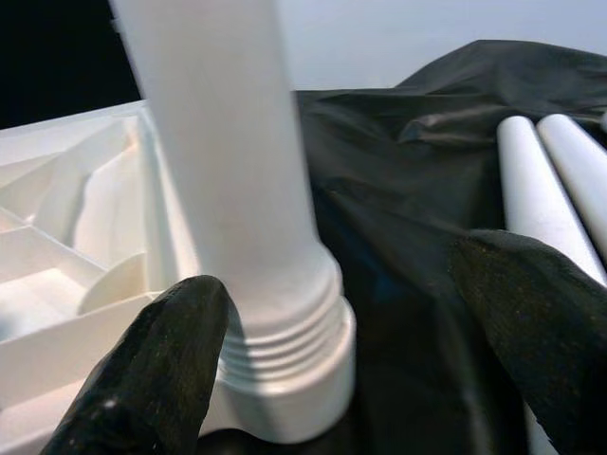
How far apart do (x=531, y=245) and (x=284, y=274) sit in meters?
0.060

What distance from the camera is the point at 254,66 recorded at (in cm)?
7.7

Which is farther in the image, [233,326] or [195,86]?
[233,326]

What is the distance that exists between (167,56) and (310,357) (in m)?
0.089

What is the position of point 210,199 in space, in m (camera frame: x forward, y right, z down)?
(0.090, -0.022, -0.006)

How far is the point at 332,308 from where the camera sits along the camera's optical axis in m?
0.120

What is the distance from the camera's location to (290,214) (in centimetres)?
9.9

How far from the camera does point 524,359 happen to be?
7.4 cm

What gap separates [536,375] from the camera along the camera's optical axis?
71mm

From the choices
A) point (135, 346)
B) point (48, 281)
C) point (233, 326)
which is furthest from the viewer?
point (48, 281)

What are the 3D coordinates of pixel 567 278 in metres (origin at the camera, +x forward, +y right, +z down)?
(0.068, 0.047, 0.010)

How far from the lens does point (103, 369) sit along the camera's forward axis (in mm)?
63

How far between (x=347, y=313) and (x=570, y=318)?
0.250 ft

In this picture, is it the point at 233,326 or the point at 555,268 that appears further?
the point at 233,326

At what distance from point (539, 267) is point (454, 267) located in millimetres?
31

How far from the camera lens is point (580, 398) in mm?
61

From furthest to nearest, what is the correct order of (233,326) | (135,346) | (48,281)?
(48,281), (233,326), (135,346)

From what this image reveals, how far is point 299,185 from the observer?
0.302 ft

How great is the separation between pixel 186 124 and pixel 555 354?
0.269 feet

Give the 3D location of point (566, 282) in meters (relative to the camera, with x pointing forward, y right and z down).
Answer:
(0.067, 0.046, 0.010)

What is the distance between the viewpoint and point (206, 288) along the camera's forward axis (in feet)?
0.287

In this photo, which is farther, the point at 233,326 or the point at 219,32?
the point at 233,326
